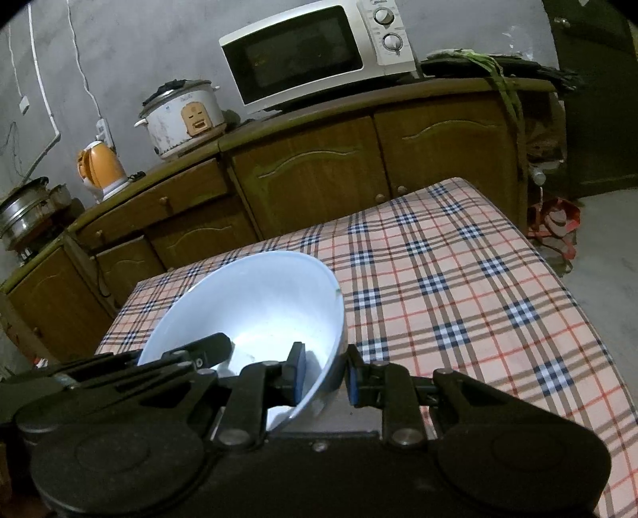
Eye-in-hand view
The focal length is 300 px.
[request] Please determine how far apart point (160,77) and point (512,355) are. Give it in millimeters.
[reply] 1469 millimeters
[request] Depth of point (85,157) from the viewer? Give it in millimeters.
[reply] 759 millimeters
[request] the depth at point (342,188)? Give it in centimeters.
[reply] 71.6 centimeters
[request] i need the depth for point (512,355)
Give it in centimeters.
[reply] 27.7 centimeters
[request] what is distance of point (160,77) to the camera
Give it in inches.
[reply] 36.3 inches
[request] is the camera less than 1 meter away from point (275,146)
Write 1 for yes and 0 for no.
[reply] 1
